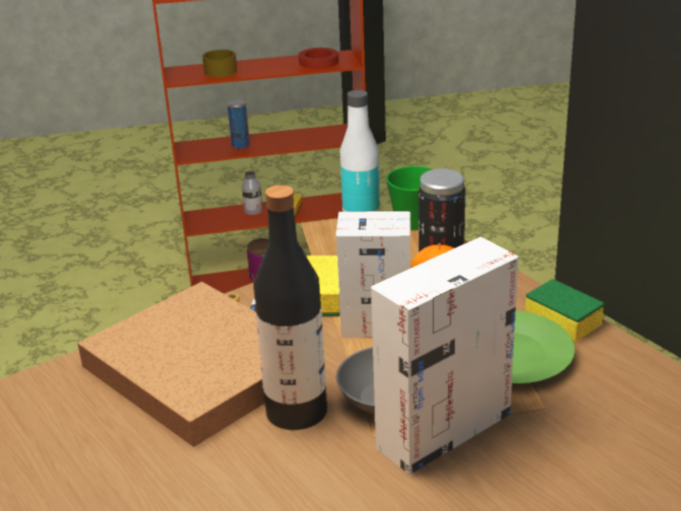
The sponge at (565,307) appears at a camera distance of one hundred thirty-six centimetres.
The distance between the lens and the jar at (441,209) is one hundred forty-six centimetres.
Between the spot at (346,168) and the box at (183,362), the more distant from the lens is the spot at (346,168).
The spot at (388,445) has a depth from the camera of one hundred sixteen centimetres.
In camera coordinates, the spot at (604,497) has a depth of one hundred ten centimetres.
